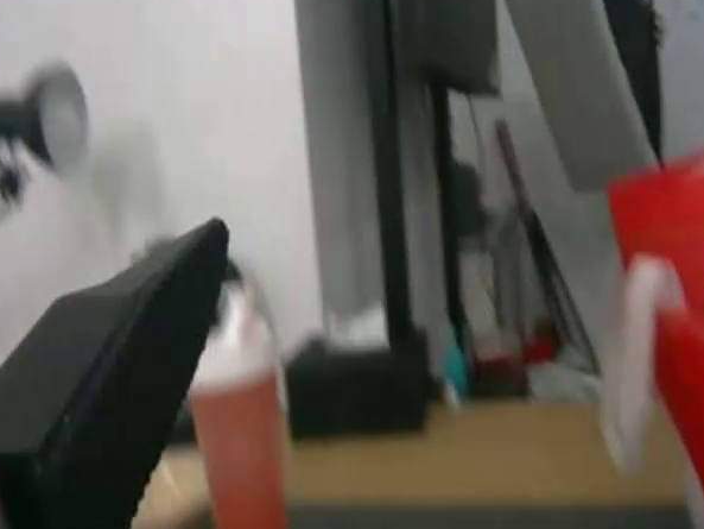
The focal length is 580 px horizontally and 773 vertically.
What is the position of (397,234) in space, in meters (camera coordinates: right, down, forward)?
(0.083, -0.041, 1.036)

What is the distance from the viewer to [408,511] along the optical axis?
2.166ft

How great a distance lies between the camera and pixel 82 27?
1.036 m

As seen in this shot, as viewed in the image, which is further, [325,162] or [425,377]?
[325,162]

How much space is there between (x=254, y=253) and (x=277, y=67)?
234mm

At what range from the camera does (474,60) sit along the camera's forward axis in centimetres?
131.7

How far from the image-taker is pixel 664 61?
253.8cm

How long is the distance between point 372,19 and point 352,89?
0.334 feet

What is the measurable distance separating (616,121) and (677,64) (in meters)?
1.152

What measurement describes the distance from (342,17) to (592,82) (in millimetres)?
1008

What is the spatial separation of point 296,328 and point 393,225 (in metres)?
0.219

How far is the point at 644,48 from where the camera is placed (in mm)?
1710

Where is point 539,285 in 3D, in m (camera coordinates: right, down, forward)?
(1.092, 0.093, 3.254)

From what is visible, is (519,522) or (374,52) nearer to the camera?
(519,522)

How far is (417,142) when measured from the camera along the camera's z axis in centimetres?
130.5

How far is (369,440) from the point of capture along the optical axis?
84.3 cm

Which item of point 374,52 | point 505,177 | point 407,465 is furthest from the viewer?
point 505,177

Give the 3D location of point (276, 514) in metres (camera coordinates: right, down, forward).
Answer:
(-0.067, 0.170, 0.540)

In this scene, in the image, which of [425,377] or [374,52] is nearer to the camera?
[425,377]

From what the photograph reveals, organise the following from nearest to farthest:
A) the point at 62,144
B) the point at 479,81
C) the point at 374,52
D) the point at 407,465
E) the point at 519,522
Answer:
the point at 519,522, the point at 407,465, the point at 62,144, the point at 374,52, the point at 479,81

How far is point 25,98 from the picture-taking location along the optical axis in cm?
83.7

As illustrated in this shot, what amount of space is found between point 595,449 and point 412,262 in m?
0.573

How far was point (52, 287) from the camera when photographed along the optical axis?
1137mm
